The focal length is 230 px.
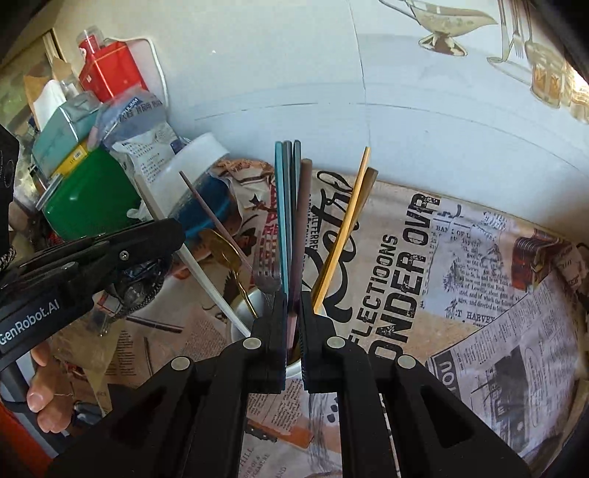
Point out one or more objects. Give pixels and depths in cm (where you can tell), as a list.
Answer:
- newspaper-print cloth [460, 294]: 22.8 cm
- green box [88, 199]
- brown chopstick [303, 228]
- fork [266, 267]
- white utensil cup [295, 370]: 15.7 cm
- gold spoon [225, 254]: 19.1 cm

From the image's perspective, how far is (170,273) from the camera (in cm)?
34.1

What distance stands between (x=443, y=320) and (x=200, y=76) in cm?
50.5

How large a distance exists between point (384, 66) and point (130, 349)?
559 mm

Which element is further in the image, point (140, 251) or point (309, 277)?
point (309, 277)

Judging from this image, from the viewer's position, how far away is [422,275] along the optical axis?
26.2cm

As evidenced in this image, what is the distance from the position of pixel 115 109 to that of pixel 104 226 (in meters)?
0.217

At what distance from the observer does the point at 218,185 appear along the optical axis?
0.356 metres

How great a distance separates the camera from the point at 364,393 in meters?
0.052

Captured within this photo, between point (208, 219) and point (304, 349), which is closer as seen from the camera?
point (304, 349)

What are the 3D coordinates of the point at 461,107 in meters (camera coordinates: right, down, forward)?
(0.200, -0.156, 0.168)

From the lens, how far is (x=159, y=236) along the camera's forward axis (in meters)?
0.093

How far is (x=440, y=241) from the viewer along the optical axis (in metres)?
0.281

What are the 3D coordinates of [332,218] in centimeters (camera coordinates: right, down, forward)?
(7.1, -3.9, 35.7)

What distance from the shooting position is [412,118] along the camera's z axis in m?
0.217

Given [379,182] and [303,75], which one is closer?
[303,75]

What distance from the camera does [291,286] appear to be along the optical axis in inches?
4.96

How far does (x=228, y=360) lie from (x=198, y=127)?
0.447m
